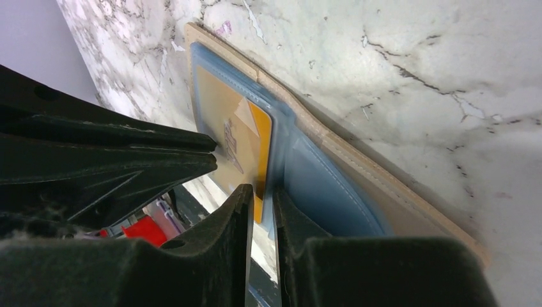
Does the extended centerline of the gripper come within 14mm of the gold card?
no

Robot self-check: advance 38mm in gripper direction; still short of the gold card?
no

